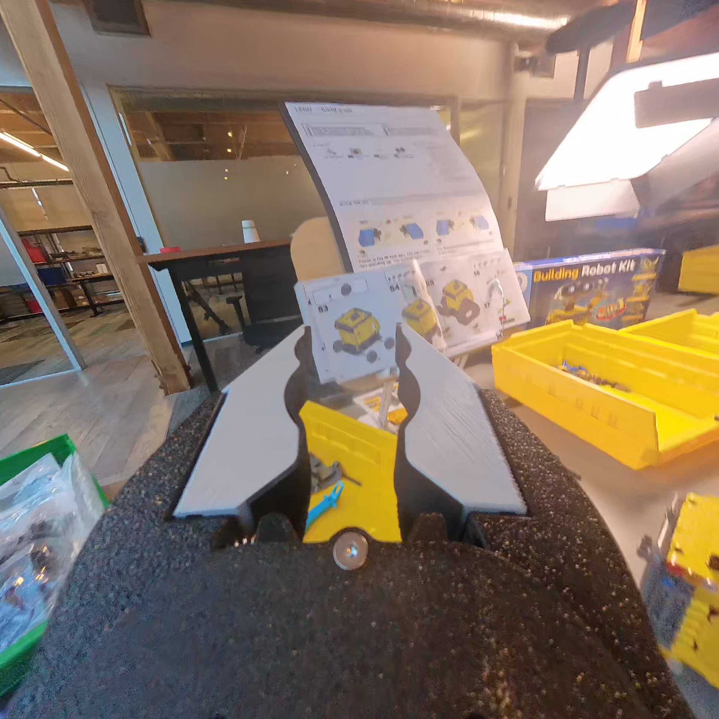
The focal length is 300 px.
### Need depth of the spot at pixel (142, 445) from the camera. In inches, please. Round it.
Approximately 70 in.

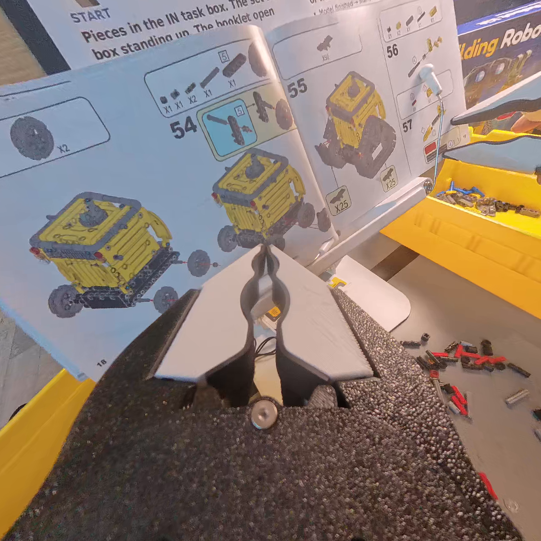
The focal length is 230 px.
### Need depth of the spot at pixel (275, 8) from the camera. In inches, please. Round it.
Approximately 5 in.

